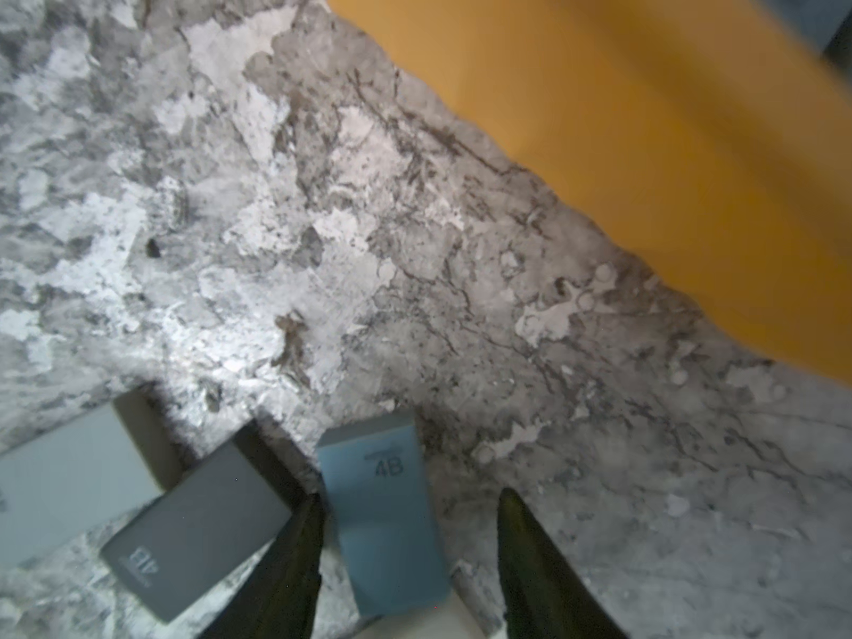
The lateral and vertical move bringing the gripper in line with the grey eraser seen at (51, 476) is 0.09 meters left and 0.02 meters up.
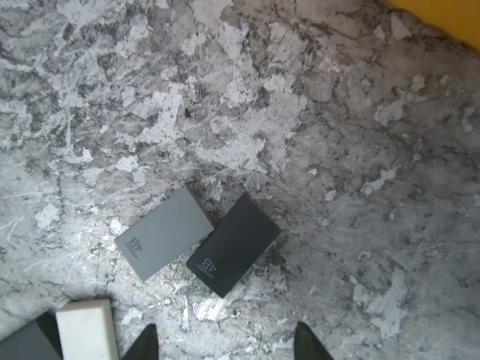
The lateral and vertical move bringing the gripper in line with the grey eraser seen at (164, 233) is 0.03 meters left and 0.02 meters up.
